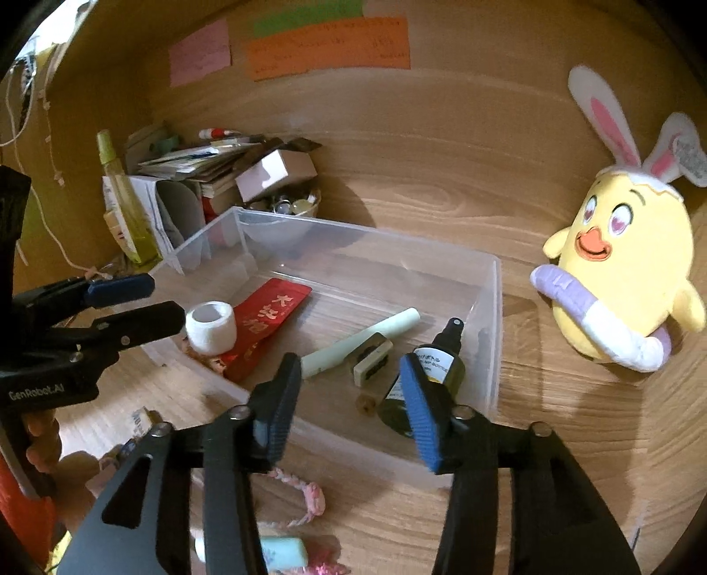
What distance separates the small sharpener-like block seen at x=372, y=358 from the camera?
7.1 in.
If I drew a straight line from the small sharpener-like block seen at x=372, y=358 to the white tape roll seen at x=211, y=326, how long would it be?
4.5 in.
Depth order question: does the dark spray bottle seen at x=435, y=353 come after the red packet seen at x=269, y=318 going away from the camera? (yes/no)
No.
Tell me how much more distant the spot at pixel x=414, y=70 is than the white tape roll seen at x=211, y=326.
1.3 in.
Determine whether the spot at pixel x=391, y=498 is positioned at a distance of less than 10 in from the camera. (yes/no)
Yes.
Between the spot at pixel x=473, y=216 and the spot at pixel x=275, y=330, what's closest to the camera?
The spot at pixel x=275, y=330.
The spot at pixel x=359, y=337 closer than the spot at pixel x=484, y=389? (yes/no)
No.
